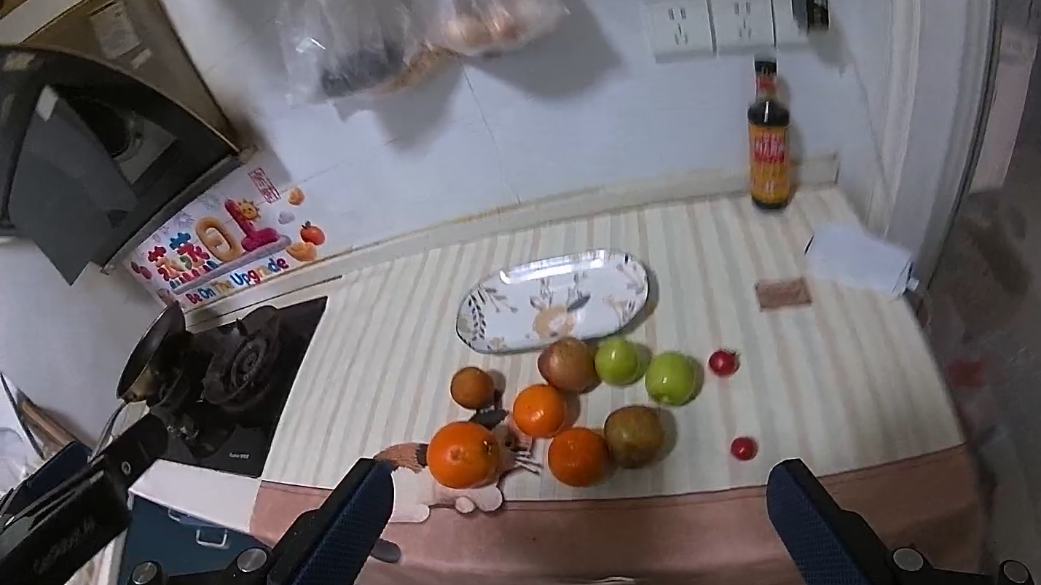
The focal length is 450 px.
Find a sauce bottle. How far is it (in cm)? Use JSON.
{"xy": [771, 185], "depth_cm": 60.6}
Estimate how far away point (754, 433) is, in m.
0.446
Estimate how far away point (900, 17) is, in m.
0.338
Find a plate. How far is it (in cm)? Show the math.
Position in the image: (592, 293)
Endpoints: (456, 317), (648, 285)
Apparent span = sqrt((648 - 456)^2 + (317 - 285)^2) = 195 px
True span ≈ 27.6 cm
Depth = focal length * true span / apparent span = 450 * 27.6 / 195 = 63.7 cm
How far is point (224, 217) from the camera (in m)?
0.722
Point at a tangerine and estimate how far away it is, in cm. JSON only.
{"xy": [463, 454], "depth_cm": 44.7}
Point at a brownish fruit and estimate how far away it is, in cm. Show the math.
Position in the image: (633, 431)
Endpoints: (625, 406), (644, 464)
Apparent span = sqrt((644 - 625)^2 + (464 - 406)^2) = 61 px
True span ≈ 6.2 cm
Depth = focal length * true span / apparent span = 450 * 6.2 / 61 = 45.7 cm
